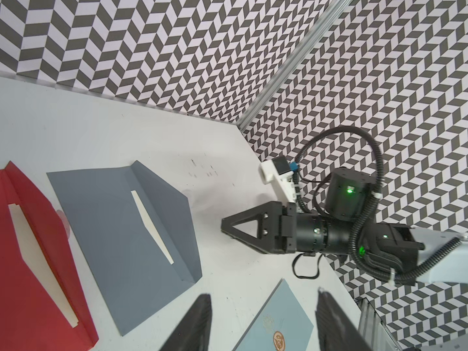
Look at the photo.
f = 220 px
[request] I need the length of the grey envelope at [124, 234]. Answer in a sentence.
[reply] At full length, the grey envelope at [124, 234] measures close to 225 mm.
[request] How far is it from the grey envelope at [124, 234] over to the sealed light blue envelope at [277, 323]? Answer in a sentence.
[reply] The 3D distance between the grey envelope at [124, 234] and the sealed light blue envelope at [277, 323] comes to 305 mm.
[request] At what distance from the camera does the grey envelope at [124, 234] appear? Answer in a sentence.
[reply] The distance from the camera to the grey envelope at [124, 234] comes out to 321 mm.
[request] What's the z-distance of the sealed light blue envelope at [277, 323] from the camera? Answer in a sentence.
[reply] The depth of the sealed light blue envelope at [277, 323] is 409 mm.
